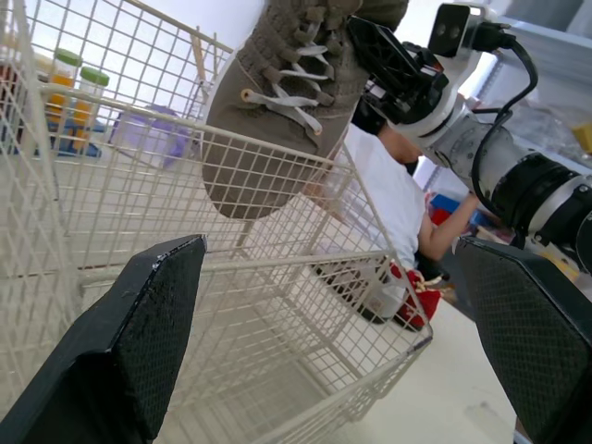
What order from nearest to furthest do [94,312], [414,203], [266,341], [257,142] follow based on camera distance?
[94,312], [257,142], [266,341], [414,203]

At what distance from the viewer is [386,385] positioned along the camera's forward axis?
0.291m

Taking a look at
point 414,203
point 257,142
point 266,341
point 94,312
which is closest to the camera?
point 94,312

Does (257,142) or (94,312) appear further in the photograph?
(257,142)

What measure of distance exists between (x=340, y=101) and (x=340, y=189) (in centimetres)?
8.2

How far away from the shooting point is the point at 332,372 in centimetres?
36.7

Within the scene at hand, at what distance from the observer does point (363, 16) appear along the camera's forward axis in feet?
0.851

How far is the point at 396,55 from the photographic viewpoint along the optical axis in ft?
0.889

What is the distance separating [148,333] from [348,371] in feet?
1.150

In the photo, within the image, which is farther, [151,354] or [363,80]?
[363,80]

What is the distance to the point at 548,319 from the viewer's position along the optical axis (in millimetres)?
64

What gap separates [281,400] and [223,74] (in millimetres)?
260

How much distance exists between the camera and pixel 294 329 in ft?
1.299

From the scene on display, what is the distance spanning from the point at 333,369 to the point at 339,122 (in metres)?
0.245

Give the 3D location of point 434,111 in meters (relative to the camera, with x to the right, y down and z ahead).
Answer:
(0.117, -0.095, 0.314)

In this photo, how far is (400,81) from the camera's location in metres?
0.285

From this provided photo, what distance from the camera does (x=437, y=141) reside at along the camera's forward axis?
0.347 metres

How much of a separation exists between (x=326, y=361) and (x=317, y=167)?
0.683ft

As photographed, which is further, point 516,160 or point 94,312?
point 516,160

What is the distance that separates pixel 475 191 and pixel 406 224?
91.1cm

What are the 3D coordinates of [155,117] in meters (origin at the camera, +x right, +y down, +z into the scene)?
(-0.069, -0.050, 0.175)

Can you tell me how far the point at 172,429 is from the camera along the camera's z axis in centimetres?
24.2

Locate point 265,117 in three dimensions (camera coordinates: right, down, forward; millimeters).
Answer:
(-24, -73, 256)
